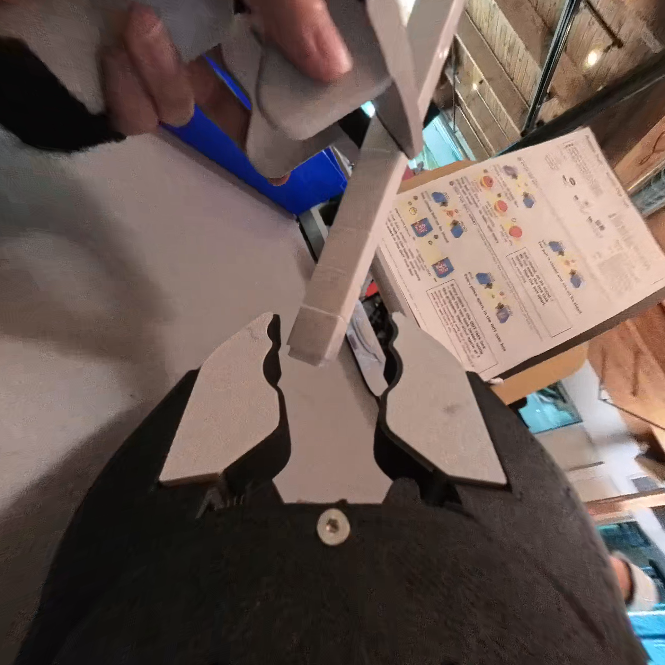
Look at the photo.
pixel (529, 435) depth estimate = 7.1 centimetres
pixel (298, 398) depth estimate = 25.3 centimetres
pixel (14, 491) depth estimate = 9.1 centimetres
pixel (308, 43) depth estimate = 8.7 centimetres
pixel (652, 74) depth estimate = 60.0 centimetres
pixel (481, 274) depth estimate = 38.5 centimetres
